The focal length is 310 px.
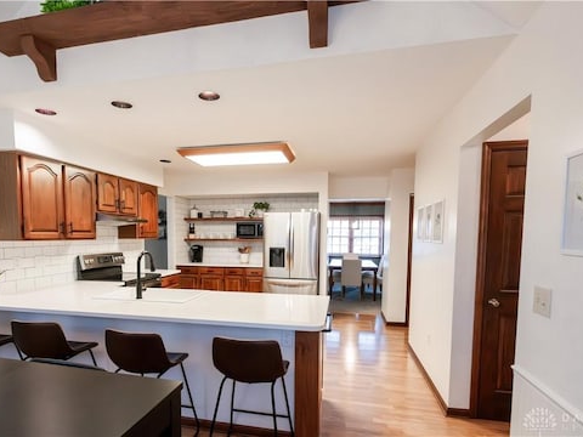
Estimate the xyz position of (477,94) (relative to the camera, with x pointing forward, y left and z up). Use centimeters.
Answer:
(201, -112, 76)

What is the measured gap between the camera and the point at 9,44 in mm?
1627

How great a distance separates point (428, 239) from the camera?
306 centimetres

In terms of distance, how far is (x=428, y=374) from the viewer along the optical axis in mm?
2994

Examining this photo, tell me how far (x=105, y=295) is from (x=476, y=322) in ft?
9.50

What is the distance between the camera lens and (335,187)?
17.4 feet

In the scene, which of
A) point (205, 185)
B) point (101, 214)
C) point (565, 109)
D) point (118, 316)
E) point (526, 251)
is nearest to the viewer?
point (565, 109)

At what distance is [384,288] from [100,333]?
13.8 feet

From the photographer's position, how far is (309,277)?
14.8 feet

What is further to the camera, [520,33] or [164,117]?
[164,117]

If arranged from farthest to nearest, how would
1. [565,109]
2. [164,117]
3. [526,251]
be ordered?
1. [164,117]
2. [526,251]
3. [565,109]

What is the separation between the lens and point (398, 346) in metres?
3.92

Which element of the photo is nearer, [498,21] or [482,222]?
[498,21]

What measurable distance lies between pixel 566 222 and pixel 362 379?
2368 millimetres

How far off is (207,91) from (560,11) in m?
1.68

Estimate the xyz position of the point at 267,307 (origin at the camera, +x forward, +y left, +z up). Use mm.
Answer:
(2161, 182, -632)

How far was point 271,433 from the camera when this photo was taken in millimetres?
2081

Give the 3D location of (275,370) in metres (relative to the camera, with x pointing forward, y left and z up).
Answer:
(1.68, 0.10, -0.84)

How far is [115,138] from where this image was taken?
2864mm

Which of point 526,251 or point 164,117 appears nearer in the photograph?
point 526,251

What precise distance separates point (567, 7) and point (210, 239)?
4698mm

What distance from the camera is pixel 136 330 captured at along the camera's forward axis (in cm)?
212

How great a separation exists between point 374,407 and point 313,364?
40.0 inches
